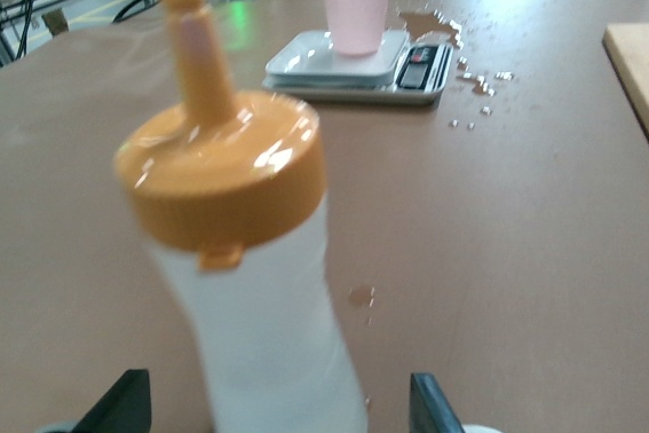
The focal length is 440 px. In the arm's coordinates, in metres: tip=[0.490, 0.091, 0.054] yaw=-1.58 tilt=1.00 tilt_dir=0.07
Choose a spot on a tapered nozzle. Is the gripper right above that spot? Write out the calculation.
Tapered nozzle: at (190, 30)
Where the gripper would land: (283, 382)
Gap right in the image ≈ 0.005 m (measured in the arm's xy plane; from this camera angle, the point appears left of the landing spot)
Gap up in the image ≈ -0.005 m (measured in the arm's xy plane; from this camera angle, the point appears above the landing spot)
Image right, in the arm's axes = (cos(yaw), sin(yaw)) = (cos(-1.58), sin(-1.58)) = (-0.009, -1.000)
Image up, in the arm's axes = (-sin(yaw), cos(yaw)) = (1.000, -0.009)
Move = gap right · image right + gap up · image up = 0.005 · (-0.009, -1.000) + (-0.005) · (1.000, -0.009) = (-0.005, -0.005) m
New position = tip + move = (0.490, 0.091) + (-0.005, -0.005) = (0.485, 0.086) m
Distance to move = √((-0.005)² + (-0.005)²) = 0.007 m
Lined up (within 0.02 m)? 0.007 < 0.02, so yes
